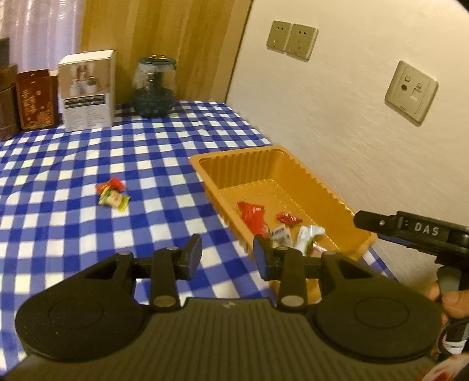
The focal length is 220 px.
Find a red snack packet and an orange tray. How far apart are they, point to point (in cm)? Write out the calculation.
Red snack packet: at (285, 217), depth: about 36.0 cm
Orange tray: at (267, 176), depth: about 45.4 cm
Gap across the image: about 7.5 cm
Depth gap = 45.4 - 36.0 = 9.4 cm
Distance = sqrt(gap across the image^2 + depth gap^2) = sqrt(7.5^2 + 9.4^2) = 12.0 cm
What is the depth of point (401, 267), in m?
0.30
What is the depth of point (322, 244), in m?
0.34
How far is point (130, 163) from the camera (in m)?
0.40
